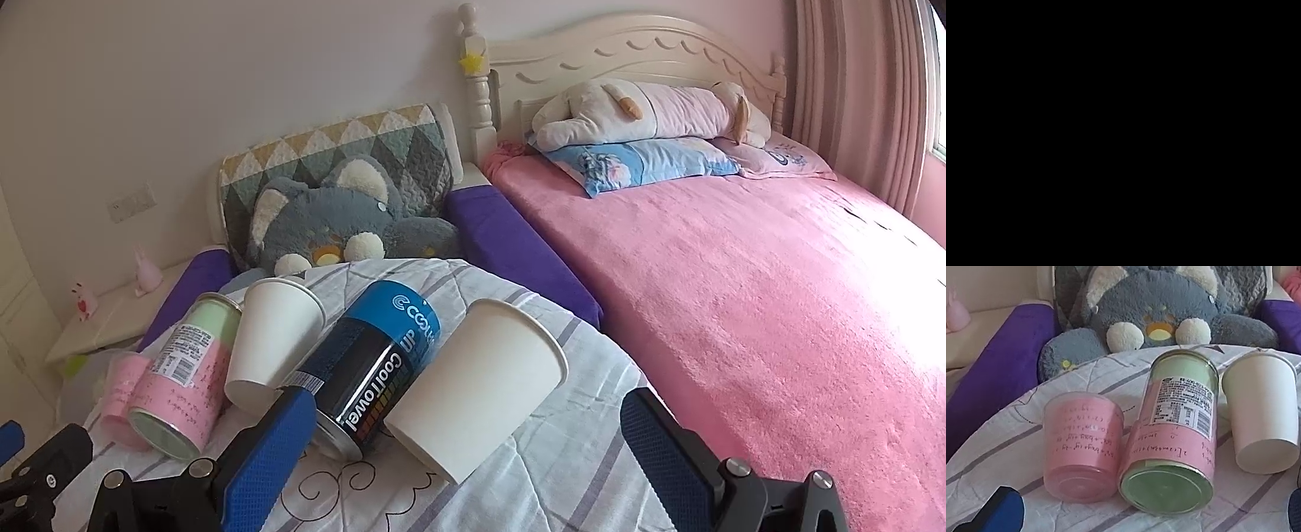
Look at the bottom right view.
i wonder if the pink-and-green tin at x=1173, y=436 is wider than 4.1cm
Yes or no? Yes
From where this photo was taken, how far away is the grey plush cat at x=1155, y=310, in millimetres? 813
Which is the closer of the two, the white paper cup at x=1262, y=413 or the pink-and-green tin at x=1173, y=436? pink-and-green tin
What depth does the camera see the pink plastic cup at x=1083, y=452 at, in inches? 8
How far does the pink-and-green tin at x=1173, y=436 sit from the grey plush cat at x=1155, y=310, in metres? 0.66
